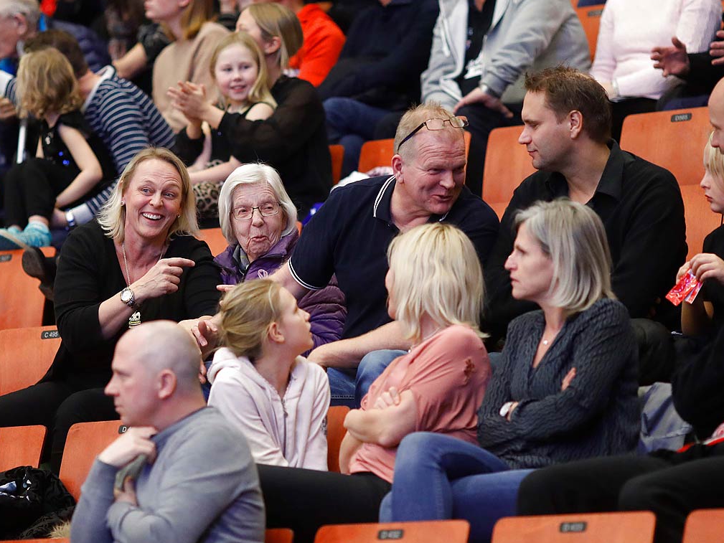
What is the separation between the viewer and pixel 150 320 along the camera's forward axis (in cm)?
843

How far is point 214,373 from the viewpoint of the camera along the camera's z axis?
23.4ft

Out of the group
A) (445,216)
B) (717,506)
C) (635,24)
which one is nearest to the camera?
(717,506)

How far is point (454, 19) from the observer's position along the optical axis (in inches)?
463

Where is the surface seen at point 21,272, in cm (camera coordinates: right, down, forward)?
(-115, 0, 1061)

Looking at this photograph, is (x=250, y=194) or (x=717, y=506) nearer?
(x=717, y=506)

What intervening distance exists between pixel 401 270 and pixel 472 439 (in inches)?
18.6

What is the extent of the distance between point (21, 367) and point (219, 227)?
1.47 m

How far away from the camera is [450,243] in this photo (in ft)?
24.0

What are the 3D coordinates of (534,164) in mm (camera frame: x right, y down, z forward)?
(462, -287, 8453)

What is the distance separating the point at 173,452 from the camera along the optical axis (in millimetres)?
6228

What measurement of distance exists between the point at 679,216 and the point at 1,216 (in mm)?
5027

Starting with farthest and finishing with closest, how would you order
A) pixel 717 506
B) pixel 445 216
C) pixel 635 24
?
pixel 635 24
pixel 445 216
pixel 717 506

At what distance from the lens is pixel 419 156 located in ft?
27.5

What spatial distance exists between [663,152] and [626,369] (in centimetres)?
336

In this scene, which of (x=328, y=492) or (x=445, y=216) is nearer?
(x=328, y=492)

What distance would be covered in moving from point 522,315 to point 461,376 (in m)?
0.26

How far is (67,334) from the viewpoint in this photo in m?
8.67

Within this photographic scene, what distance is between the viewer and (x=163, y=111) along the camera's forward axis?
12.5 metres

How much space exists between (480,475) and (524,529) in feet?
1.83

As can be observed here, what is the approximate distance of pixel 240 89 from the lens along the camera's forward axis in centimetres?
1082

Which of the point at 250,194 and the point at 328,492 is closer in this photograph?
the point at 328,492

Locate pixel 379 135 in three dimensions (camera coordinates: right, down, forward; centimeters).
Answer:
(6, -50, 1157)
